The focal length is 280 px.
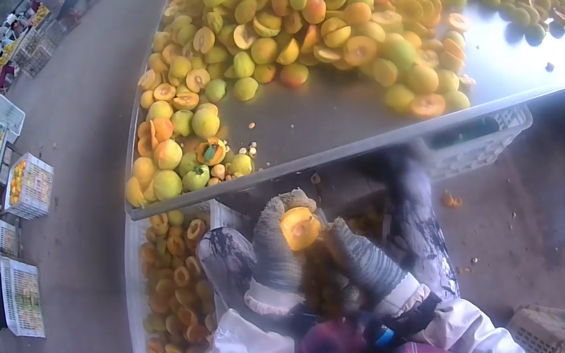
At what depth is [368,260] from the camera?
1.014 feet

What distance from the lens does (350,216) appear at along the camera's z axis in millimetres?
666

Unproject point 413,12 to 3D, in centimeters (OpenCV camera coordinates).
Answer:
(27.7, -36.8, 49.7)

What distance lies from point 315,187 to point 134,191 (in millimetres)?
592

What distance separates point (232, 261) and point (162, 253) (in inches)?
15.68

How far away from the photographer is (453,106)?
0.436 m

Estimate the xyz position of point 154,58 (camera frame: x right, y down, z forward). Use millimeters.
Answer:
(-391, -326, 711)

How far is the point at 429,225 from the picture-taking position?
0.432 m

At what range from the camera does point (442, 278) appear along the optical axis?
411 mm

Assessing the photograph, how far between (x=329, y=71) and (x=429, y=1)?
0.295 m

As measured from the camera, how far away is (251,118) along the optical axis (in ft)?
2.014

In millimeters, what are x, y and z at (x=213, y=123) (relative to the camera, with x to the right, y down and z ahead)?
(-153, -112, 593)

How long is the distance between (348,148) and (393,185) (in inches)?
4.40

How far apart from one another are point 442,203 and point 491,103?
43.6cm

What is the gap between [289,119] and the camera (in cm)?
58.7

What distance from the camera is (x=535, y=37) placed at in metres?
0.453

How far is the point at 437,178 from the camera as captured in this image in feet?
2.496

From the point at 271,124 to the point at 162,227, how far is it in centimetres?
49.7
